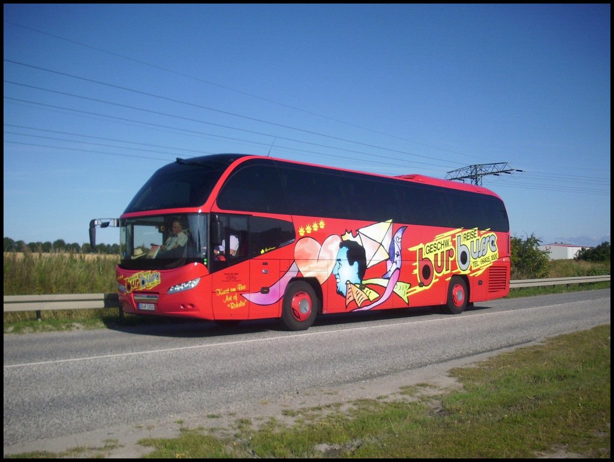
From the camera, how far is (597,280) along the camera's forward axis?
34.7 m

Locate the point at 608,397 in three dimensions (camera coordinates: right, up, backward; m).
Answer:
(3.42, -1.89, -6.94)

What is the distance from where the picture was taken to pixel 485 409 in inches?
271

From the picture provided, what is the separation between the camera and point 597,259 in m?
26.0

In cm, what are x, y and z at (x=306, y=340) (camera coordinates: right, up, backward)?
(-2, -234, -1305)

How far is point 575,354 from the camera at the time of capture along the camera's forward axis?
10.3 m

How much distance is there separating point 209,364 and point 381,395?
3279 millimetres

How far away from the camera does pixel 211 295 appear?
42.1 feet

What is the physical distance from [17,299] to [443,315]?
12445 millimetres

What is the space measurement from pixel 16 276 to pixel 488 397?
1406 centimetres

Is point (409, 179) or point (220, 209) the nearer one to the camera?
point (220, 209)

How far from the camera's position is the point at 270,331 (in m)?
14.9

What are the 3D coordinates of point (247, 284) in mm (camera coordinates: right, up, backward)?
(-1305, -1193, -13539)

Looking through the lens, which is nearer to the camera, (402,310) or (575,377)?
(575,377)

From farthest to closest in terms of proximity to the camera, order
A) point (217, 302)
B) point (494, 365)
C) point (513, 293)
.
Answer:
1. point (513, 293)
2. point (217, 302)
3. point (494, 365)

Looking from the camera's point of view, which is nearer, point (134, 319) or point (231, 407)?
point (231, 407)

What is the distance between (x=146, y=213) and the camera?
13648mm

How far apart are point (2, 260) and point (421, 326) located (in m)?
10.3

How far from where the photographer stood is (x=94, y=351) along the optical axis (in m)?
10.9

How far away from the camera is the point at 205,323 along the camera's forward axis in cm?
1675

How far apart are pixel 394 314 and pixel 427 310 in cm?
205

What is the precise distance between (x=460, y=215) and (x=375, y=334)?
7728 millimetres

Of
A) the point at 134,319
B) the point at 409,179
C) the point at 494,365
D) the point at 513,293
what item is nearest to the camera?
the point at 494,365
